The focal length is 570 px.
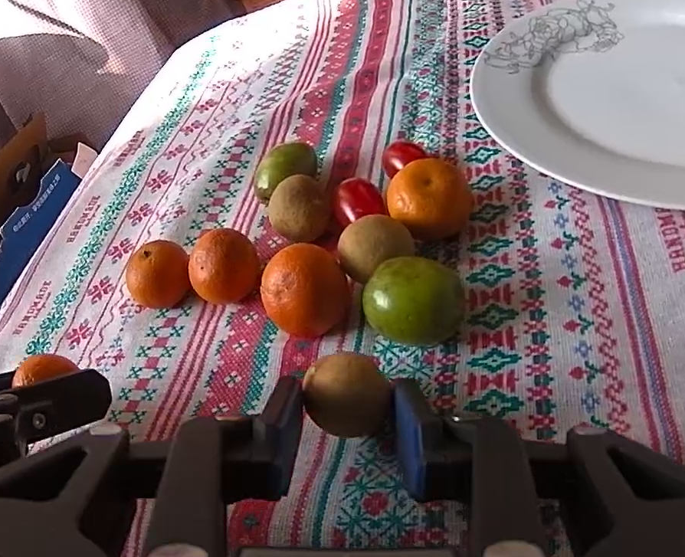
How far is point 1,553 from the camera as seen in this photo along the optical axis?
5.2cm

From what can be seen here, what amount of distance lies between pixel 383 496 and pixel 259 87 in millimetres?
304

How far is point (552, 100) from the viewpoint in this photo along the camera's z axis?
0.819 ft

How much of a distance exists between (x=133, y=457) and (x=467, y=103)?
0.813 feet

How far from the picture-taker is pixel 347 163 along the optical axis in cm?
27.8

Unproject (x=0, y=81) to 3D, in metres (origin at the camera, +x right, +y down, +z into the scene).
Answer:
(-0.419, -0.236, 0.576)

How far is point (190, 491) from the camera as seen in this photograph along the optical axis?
0.237 feet

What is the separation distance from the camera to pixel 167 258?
0.239m

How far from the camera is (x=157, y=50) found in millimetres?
576

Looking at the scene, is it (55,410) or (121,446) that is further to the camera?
(55,410)

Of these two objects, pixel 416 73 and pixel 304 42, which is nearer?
pixel 416 73

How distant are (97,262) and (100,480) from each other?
24.5 cm

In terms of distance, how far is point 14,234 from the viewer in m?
0.499

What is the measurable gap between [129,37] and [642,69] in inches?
20.78

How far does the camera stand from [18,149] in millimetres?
565

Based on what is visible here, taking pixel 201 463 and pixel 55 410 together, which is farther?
pixel 55 410

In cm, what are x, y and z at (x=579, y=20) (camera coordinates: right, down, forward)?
(13.6, -14.7, 28.3)

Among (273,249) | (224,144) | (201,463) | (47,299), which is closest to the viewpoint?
(201,463)

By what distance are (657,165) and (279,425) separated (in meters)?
0.177

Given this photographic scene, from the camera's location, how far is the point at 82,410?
0.177 meters

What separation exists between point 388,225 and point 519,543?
0.152 meters

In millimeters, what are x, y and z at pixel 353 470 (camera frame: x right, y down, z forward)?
(3, 57, 163)

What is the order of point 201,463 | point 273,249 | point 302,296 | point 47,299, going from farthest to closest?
1. point 47,299
2. point 273,249
3. point 302,296
4. point 201,463
